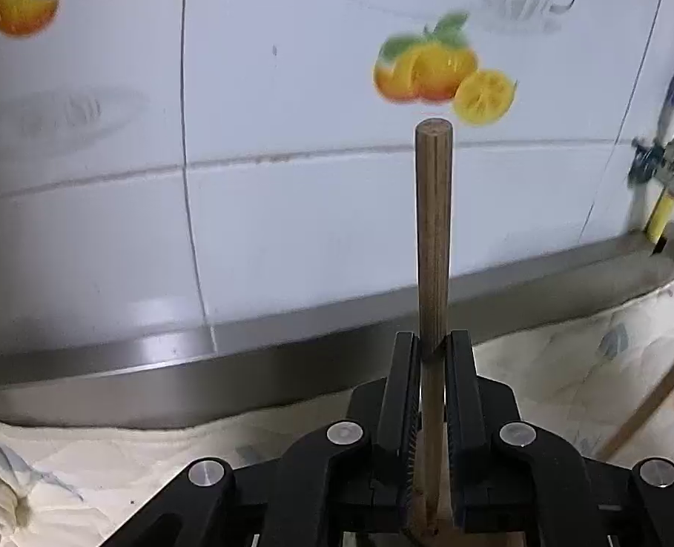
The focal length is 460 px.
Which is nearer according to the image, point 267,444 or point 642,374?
point 267,444

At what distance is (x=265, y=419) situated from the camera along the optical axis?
315 millimetres

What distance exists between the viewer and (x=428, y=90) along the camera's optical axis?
238mm

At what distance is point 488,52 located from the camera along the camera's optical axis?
233 millimetres

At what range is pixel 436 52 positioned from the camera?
0.736ft

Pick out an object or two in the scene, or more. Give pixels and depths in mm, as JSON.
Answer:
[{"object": "steel worktop", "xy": [213, 346], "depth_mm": 277}, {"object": "dark stick", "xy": [432, 228], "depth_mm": 97}, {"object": "white quilted cloth", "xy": [652, 370], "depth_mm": 393}]

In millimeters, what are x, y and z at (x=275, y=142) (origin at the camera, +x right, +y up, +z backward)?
(-34, 67, -230)

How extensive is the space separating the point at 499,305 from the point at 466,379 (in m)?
0.271

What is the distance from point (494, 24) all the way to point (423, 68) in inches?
2.02

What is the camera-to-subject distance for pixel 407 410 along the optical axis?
0.305 feet

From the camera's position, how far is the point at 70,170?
198mm

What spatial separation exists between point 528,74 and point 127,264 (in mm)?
269

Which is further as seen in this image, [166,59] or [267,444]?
[267,444]

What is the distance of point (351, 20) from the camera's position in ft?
0.653

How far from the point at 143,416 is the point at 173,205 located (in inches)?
5.82

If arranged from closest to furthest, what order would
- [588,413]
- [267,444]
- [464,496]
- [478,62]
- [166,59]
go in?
[464,496], [166,59], [478,62], [267,444], [588,413]

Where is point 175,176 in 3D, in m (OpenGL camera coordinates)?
(-0.085, 0.047, -0.222)

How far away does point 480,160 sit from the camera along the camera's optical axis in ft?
0.931
